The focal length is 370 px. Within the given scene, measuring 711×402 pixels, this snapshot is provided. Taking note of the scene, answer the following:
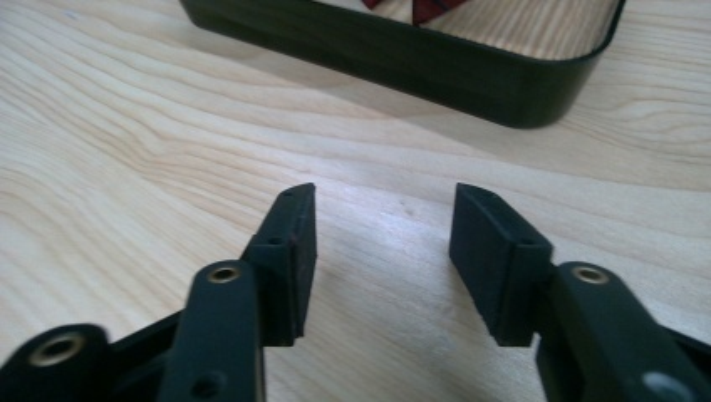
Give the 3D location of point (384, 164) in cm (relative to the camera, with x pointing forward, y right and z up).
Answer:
(13.2, 1.1, 1.3)

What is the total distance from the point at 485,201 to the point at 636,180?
68mm

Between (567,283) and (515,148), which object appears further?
(515,148)

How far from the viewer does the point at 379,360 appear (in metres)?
0.100

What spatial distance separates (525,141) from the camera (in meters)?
0.130

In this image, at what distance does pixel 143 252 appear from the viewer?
0.127 m

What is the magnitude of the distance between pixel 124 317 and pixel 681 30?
0.233 meters

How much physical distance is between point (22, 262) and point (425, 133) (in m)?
0.154

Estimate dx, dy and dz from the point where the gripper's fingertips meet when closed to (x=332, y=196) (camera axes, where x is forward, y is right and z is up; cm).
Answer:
(1.6, -1.7, 0.8)

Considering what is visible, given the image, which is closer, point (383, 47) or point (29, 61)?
point (383, 47)

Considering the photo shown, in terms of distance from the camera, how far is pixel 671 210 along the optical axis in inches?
4.35

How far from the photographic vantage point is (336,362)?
0.101 meters

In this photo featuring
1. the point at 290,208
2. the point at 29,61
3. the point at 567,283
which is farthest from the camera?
the point at 29,61

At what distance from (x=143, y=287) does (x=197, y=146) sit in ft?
0.192

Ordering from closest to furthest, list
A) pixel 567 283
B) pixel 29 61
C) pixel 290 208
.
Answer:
1. pixel 567 283
2. pixel 290 208
3. pixel 29 61

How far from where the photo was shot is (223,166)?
14.1 centimetres

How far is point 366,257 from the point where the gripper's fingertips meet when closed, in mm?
13

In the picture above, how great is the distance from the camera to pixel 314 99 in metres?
0.153

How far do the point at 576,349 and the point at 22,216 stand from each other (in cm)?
18.6

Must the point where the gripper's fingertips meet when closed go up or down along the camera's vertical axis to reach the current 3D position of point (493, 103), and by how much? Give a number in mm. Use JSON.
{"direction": "up", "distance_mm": 41}

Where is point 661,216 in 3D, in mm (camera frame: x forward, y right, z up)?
(110, 93, -5)

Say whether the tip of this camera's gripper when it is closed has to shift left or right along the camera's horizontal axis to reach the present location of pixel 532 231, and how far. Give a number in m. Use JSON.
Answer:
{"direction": "right", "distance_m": 0.027}

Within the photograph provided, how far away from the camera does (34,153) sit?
159mm

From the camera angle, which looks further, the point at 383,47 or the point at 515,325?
the point at 383,47

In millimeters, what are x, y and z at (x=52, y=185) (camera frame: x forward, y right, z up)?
(148, -124, 6)

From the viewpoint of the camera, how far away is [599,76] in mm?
140

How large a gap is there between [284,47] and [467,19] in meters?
0.081
